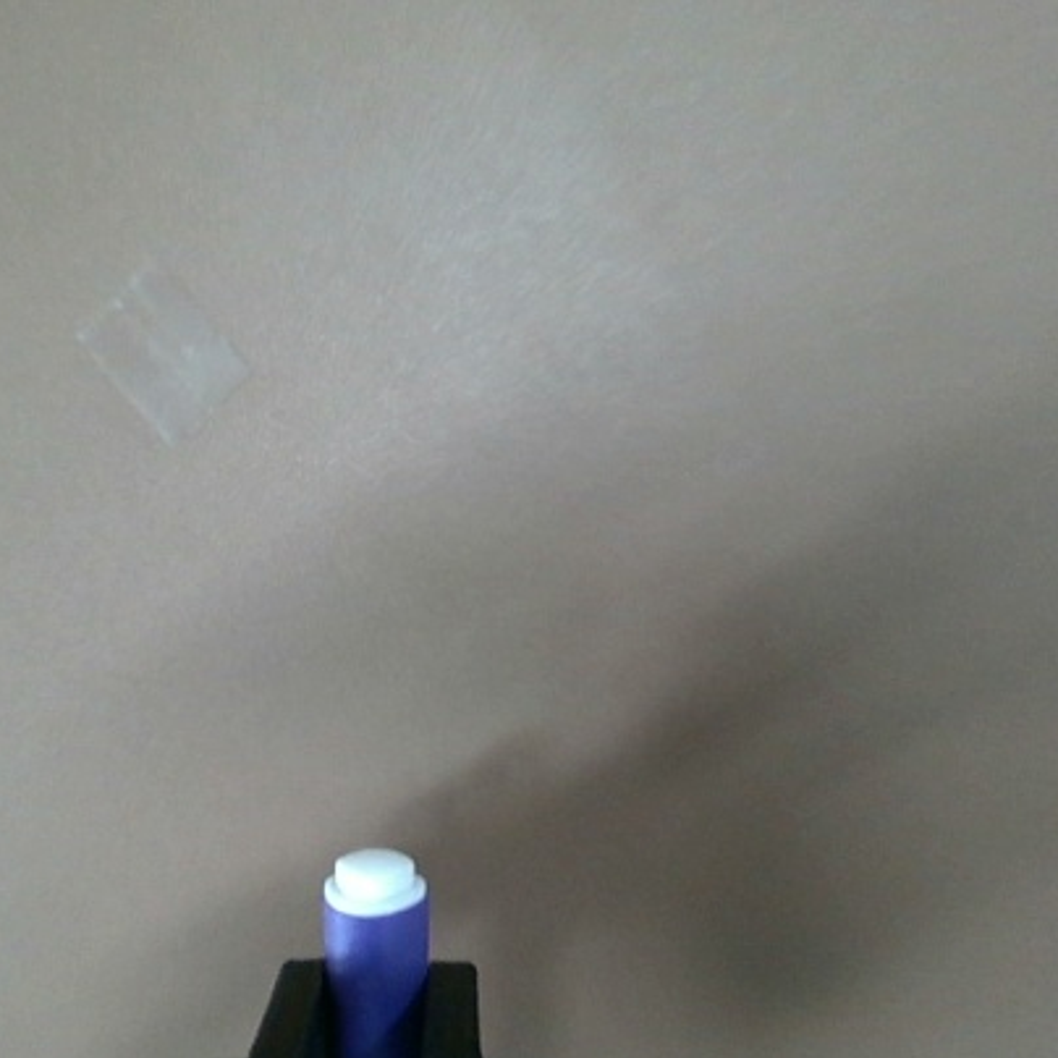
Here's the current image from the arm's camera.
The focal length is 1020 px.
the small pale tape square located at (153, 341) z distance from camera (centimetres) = 20.6
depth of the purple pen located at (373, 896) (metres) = 0.151
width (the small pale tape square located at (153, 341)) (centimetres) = 2.9
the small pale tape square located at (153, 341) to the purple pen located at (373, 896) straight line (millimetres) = 123
